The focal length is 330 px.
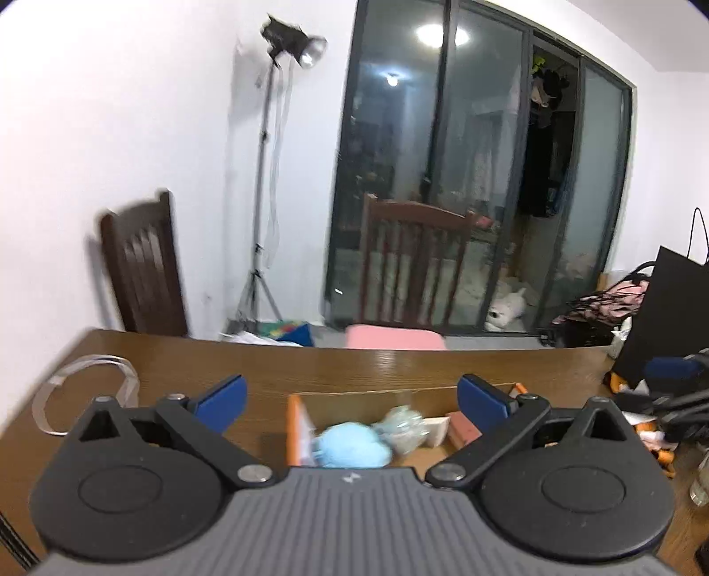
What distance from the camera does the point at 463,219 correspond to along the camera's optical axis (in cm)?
114.8

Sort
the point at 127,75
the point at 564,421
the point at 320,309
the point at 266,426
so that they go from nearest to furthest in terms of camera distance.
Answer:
the point at 564,421 → the point at 266,426 → the point at 127,75 → the point at 320,309

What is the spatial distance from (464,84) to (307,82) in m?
0.97

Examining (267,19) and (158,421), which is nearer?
(158,421)

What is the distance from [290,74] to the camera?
4.768 feet

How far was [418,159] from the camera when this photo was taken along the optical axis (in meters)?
1.86

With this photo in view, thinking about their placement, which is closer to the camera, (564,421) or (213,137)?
(564,421)

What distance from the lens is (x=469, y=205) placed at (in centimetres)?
200.5

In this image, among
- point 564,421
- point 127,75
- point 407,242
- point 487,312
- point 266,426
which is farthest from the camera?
point 487,312

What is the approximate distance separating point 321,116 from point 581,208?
1997 mm

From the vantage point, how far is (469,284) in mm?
2238

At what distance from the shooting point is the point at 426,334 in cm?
127.5

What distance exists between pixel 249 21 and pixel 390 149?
1.14 metres

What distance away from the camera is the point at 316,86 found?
1.51 m

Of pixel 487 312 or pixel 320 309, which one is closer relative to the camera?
pixel 320 309

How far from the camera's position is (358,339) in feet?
3.91

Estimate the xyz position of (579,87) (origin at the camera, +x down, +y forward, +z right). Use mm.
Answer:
(-1544, 1645, 1680)

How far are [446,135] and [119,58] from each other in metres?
1.77

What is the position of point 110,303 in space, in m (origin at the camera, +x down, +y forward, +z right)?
(0.017, 0.639, -0.580)

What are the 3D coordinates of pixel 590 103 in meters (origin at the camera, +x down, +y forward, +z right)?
(-1.459, 1.697, 1.800)

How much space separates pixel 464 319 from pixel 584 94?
6.627 ft

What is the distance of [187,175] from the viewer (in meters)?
1.08

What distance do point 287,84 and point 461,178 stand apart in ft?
3.89
